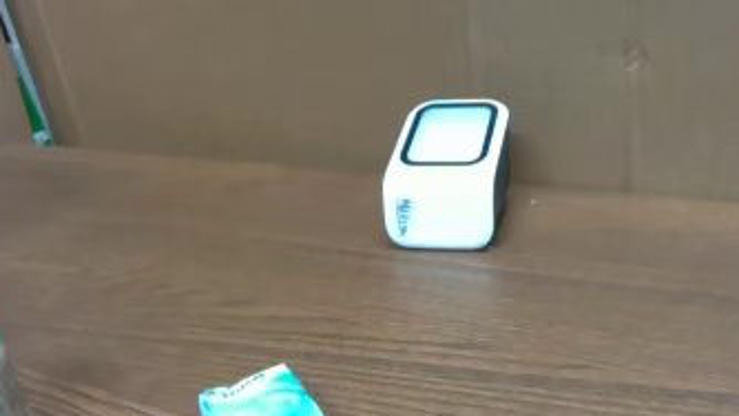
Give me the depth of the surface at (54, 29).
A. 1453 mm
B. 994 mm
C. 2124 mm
B
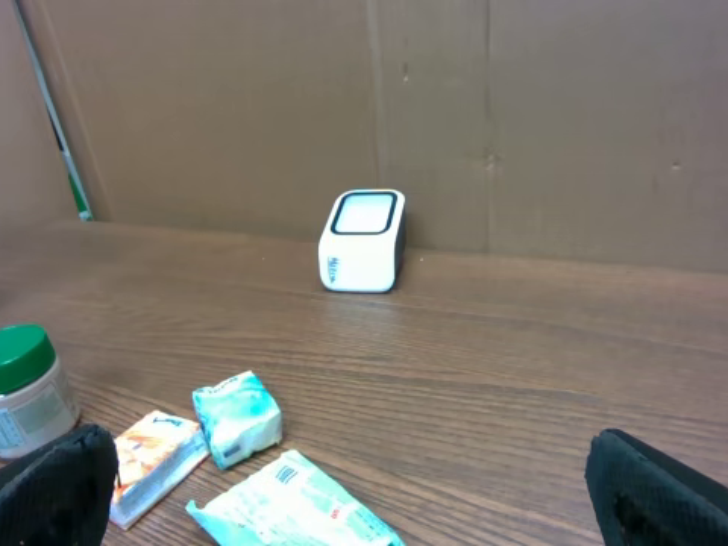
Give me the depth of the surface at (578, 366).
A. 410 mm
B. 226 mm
A
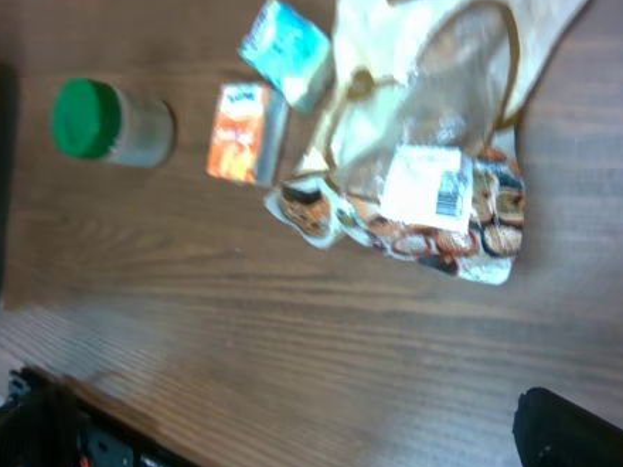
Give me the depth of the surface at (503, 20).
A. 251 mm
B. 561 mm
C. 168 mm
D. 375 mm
A
